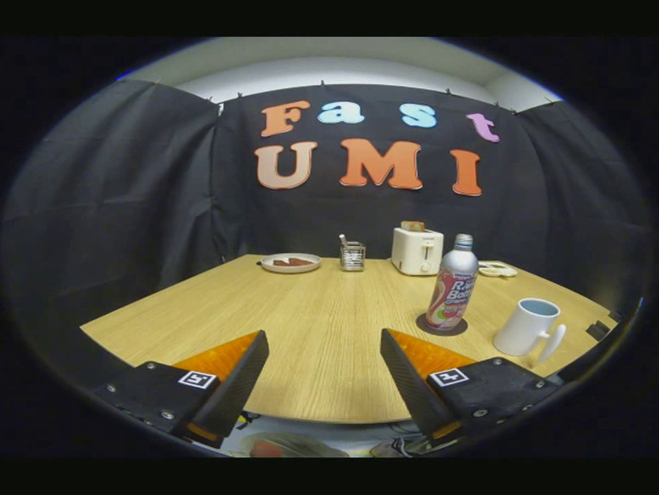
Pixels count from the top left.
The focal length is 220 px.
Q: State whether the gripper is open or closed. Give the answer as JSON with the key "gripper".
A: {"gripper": "open"}
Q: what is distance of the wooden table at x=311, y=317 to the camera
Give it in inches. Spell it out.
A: twelve inches
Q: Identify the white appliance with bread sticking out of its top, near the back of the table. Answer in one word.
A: toaster
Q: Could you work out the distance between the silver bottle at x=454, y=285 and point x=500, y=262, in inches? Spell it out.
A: twenty-two inches
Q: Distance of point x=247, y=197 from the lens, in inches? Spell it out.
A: thirty inches
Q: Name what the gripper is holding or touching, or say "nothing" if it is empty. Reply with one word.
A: nothing
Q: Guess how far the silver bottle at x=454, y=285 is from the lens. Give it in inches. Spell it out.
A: nine inches
